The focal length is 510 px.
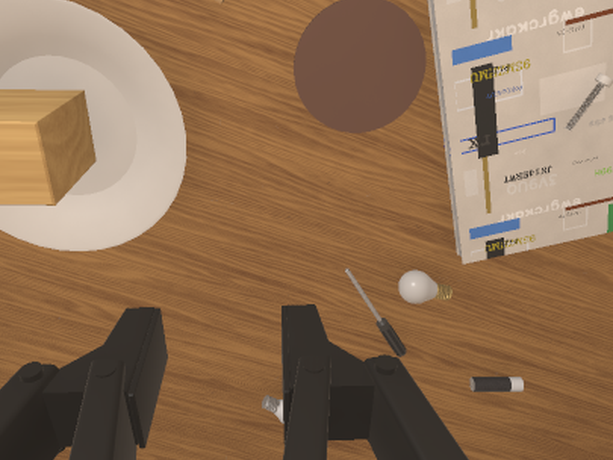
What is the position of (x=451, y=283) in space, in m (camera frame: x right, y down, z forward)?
(0.133, 0.049, 0.470)

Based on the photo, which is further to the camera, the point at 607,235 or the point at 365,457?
the point at 365,457

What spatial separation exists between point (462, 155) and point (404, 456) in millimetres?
332

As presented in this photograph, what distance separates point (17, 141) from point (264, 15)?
7.19 inches

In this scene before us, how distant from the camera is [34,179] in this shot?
0.309 metres

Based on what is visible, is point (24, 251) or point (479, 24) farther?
point (24, 251)

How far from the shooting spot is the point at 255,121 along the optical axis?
0.390m

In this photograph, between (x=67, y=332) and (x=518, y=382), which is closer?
(x=67, y=332)

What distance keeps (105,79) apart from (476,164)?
28.7cm

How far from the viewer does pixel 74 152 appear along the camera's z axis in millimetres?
349

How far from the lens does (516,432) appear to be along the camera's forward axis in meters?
0.568

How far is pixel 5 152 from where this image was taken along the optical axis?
0.300 meters

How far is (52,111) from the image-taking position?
31.4cm

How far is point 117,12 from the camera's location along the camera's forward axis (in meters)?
0.349

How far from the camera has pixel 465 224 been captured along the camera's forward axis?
1.388 feet

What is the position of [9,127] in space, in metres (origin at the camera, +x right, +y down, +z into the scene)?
(-0.175, -0.060, 0.293)

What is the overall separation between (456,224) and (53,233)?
1.100ft
